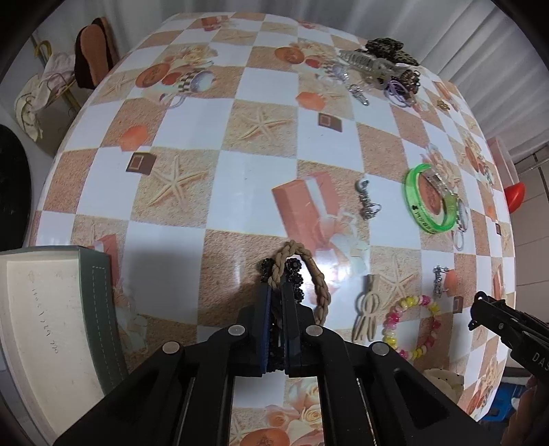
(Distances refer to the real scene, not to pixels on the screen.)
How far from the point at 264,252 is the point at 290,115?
5.10 inches

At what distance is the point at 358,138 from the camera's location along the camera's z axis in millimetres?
185

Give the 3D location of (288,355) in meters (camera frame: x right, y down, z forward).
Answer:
(0.004, 0.044, 0.067)

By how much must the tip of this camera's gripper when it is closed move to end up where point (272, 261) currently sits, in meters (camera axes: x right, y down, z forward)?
(-0.003, -0.016, 0.011)

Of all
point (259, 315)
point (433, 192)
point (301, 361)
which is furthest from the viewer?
point (433, 192)

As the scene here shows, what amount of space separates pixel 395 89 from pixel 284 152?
224 mm

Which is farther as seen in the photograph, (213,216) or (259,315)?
(213,216)

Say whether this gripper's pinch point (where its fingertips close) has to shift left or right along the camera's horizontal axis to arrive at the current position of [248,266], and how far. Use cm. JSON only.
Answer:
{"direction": "left", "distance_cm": 1.9}

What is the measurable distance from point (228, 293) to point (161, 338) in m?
0.061

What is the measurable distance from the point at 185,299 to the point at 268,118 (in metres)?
0.164

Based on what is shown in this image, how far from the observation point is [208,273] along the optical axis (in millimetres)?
135

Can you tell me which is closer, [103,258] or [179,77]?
[103,258]

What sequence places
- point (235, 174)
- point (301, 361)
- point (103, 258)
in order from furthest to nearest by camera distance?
point (235, 174) → point (103, 258) → point (301, 361)

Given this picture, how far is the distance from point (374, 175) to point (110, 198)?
0.761 ft

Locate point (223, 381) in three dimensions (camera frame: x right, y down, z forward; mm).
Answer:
(-16, 43, 50)

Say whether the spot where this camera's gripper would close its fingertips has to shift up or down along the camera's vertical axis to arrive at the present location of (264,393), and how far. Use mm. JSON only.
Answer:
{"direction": "down", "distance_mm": 80}

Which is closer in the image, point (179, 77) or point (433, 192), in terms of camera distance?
point (179, 77)

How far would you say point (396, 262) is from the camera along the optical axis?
0.528ft

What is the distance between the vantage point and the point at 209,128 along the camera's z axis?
0.159 metres

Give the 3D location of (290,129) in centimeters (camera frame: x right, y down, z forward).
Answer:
(1.2, -9.4, 17.2)

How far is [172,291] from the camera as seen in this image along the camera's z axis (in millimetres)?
128

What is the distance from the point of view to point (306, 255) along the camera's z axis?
14.7cm

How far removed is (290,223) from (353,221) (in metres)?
0.052

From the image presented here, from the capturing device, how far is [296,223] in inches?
6.04

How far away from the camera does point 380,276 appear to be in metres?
0.155

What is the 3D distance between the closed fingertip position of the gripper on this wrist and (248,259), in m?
0.028

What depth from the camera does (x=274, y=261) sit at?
142 mm
